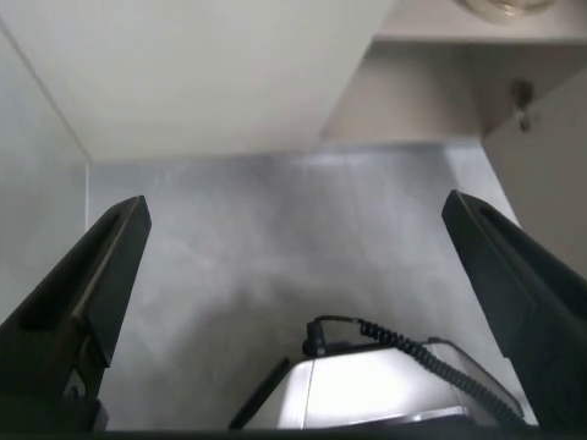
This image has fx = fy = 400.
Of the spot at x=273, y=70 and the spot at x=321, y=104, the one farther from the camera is the spot at x=321, y=104.
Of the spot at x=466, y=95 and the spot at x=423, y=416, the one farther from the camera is the spot at x=466, y=95.
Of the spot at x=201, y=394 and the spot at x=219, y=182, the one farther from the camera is the spot at x=219, y=182.
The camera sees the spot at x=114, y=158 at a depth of 25.6 inches.
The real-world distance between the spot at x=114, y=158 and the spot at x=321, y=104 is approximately 13.8 inches.
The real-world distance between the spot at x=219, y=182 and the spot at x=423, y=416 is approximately 21.5 inches.
